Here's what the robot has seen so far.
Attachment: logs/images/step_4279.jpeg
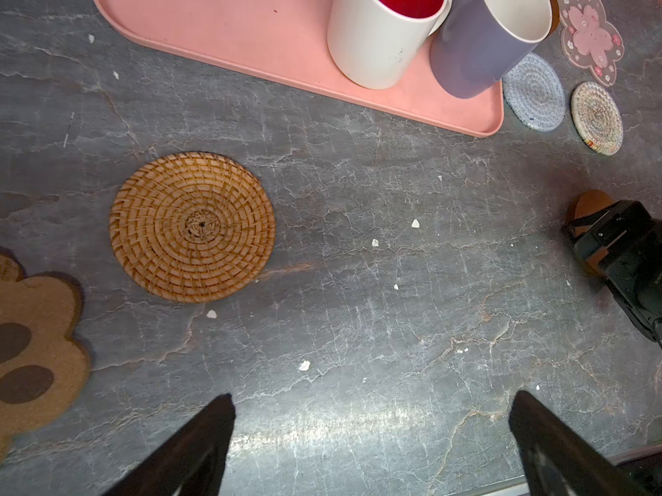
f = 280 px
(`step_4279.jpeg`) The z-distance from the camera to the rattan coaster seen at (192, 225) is 0.211m.
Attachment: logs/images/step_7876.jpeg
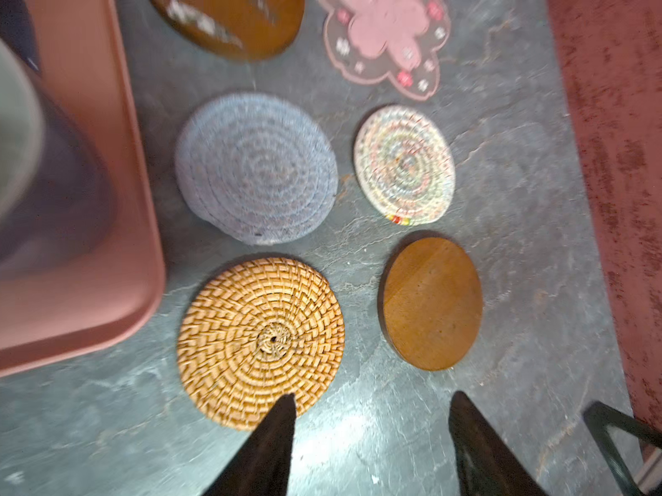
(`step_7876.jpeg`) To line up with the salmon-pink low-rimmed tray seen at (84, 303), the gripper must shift left.
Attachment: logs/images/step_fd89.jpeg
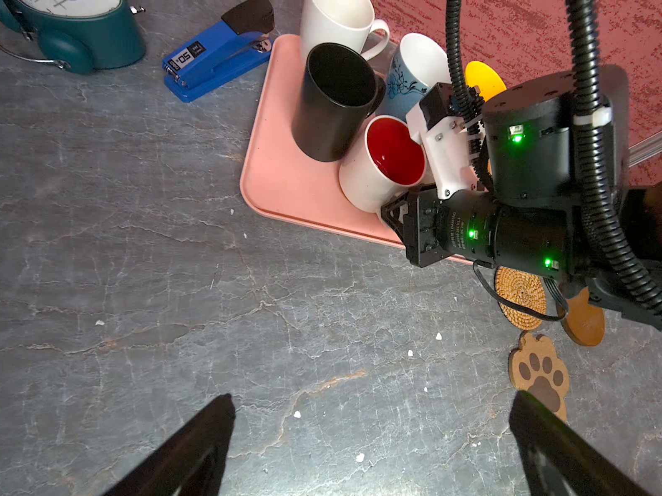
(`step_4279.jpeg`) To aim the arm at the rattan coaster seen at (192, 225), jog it 0.132m to the left and 0.007m up.
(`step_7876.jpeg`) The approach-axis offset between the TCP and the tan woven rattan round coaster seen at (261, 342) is 0.085m.
